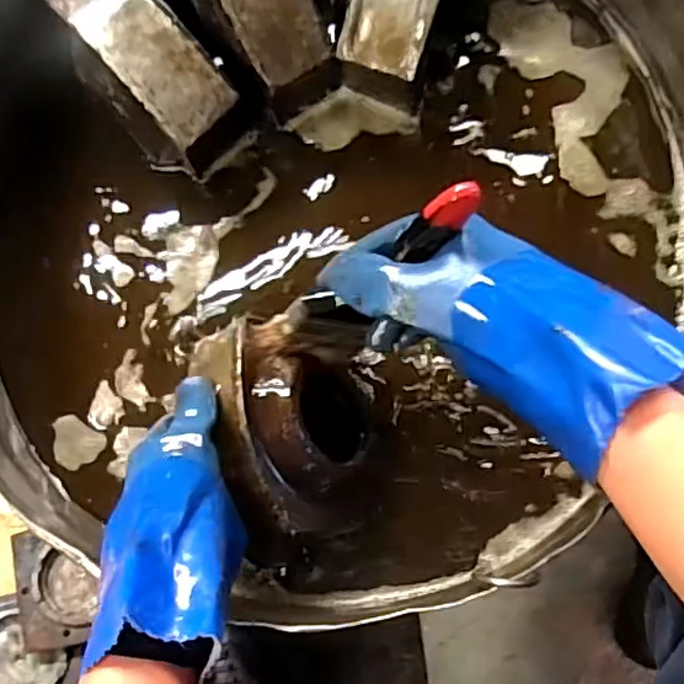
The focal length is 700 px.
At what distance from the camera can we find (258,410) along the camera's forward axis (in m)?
0.458

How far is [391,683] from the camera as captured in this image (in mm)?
741

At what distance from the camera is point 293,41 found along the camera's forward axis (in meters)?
0.537

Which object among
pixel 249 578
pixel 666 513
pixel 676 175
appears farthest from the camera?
pixel 676 175

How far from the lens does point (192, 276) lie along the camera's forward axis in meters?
0.563

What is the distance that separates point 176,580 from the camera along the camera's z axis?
1.148ft

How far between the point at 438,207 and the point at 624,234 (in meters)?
0.236

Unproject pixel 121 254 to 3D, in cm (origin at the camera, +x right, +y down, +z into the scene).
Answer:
(-17.5, -6.5, 57.3)

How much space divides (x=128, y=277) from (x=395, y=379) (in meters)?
0.225

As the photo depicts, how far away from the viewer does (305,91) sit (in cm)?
57.9

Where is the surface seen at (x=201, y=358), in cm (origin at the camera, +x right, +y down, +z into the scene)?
(-9.9, 1.5, 49.7)

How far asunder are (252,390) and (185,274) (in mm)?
145

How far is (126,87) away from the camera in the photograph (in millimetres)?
530

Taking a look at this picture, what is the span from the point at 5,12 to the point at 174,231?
19.4 centimetres

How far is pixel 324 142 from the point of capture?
0.583 metres

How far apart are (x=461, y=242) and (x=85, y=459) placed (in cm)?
32.8

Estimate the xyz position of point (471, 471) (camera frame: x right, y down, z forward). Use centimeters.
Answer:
(9.7, 9.9, 51.2)

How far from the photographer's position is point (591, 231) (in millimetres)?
546

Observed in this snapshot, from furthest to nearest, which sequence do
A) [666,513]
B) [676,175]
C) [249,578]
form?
[676,175] > [249,578] > [666,513]

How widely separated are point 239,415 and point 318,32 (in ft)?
0.926

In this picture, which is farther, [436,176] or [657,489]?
[436,176]

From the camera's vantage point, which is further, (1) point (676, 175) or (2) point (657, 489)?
(1) point (676, 175)
